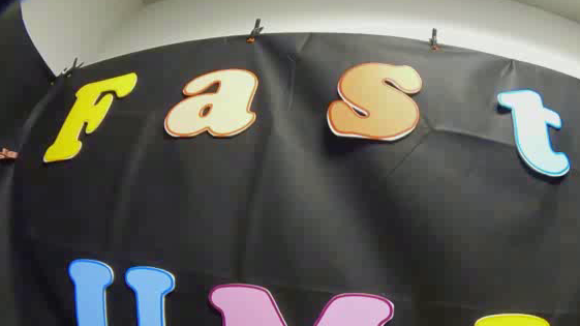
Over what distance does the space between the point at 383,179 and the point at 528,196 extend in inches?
12.33

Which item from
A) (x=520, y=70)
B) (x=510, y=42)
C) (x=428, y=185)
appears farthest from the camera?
(x=510, y=42)

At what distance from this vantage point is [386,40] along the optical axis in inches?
33.58

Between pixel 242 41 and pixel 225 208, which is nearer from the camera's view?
pixel 225 208

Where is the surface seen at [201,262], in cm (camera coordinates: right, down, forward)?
(-18.4, 20.4, 61.6)

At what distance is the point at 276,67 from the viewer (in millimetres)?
832

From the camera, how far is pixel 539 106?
2.158ft

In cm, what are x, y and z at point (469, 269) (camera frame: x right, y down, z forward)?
(32.2, 21.1, 50.5)

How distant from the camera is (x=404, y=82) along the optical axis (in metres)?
0.753

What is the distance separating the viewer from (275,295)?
1.833ft

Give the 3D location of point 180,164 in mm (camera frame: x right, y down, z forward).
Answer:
(-245, -11, 720)

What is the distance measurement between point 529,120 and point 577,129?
167 mm

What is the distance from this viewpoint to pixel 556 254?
1.595ft

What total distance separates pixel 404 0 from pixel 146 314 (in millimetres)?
1449

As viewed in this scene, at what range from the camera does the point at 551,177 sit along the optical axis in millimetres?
570

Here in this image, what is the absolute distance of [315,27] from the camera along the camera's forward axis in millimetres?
1045

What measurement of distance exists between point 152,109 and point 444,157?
0.701m

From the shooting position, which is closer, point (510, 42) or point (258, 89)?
point (258, 89)

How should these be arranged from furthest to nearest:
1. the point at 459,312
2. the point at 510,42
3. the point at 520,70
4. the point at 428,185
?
the point at 510,42, the point at 520,70, the point at 428,185, the point at 459,312

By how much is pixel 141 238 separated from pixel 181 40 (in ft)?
2.180

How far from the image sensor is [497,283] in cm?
48.2

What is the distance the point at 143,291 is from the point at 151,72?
24.16 inches

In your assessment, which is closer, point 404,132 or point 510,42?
point 404,132
